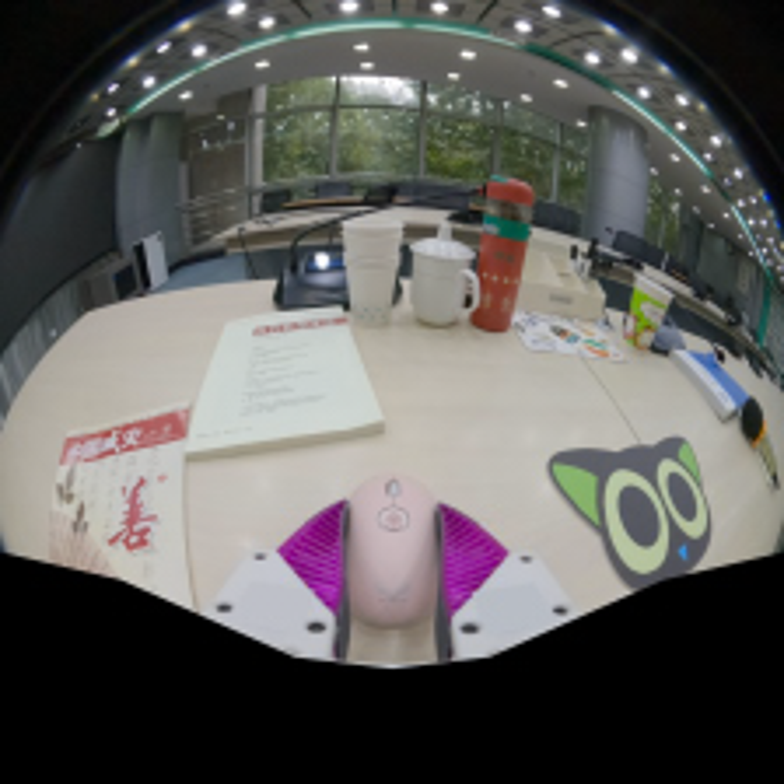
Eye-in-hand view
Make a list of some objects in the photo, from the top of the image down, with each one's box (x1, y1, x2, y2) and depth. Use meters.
red bottle: [472, 175, 536, 332], 0.313 m
black conference microphone: [273, 186, 486, 308], 0.453 m
white lidded mug: [410, 224, 480, 326], 0.356 m
beige box: [518, 252, 606, 322], 0.472 m
white paper cup: [346, 262, 399, 326], 0.379 m
white paper document: [186, 308, 385, 455], 0.299 m
sticker sheet: [514, 312, 626, 360], 0.439 m

